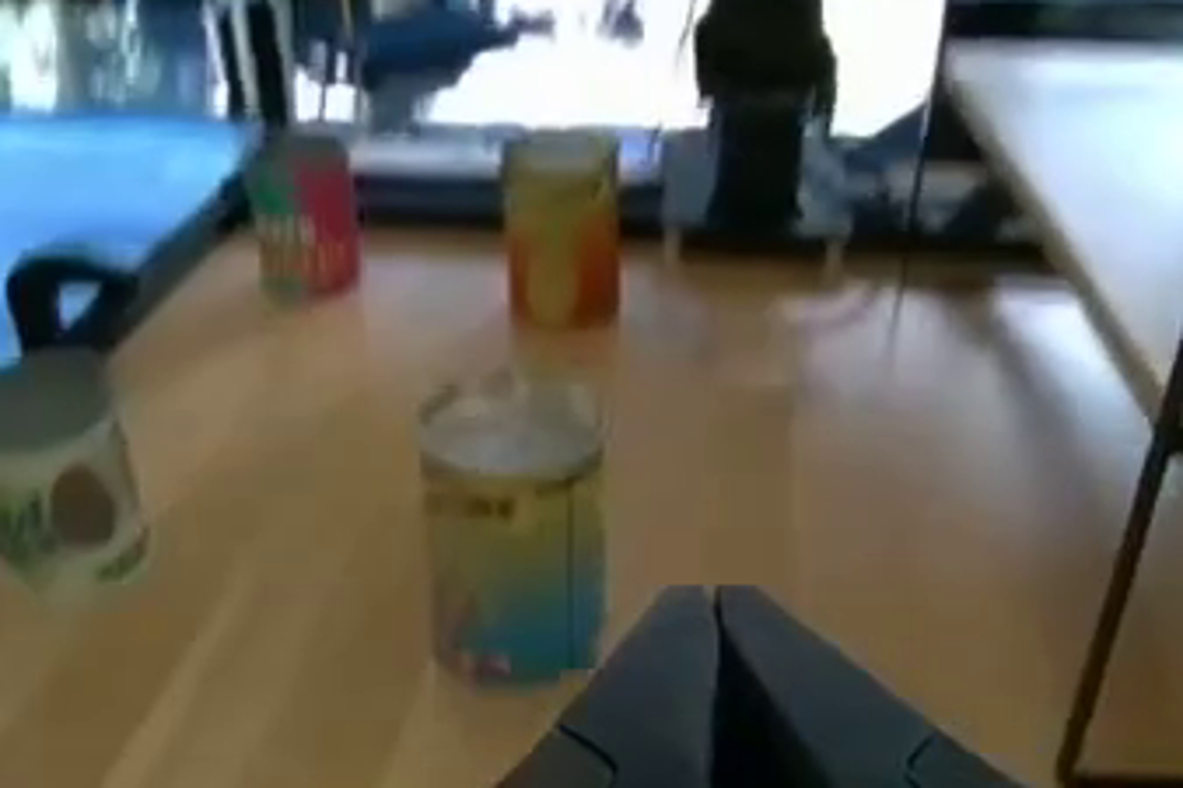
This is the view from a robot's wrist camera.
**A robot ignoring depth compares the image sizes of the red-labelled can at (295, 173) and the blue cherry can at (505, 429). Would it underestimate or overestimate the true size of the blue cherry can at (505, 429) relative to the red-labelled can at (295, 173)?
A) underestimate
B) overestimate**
B

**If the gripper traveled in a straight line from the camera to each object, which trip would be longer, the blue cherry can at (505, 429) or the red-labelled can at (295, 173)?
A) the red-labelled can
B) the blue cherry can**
A

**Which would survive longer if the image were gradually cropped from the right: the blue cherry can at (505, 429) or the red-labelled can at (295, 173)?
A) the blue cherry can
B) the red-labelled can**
B

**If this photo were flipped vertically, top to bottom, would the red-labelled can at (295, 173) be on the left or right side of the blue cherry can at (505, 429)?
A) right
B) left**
B

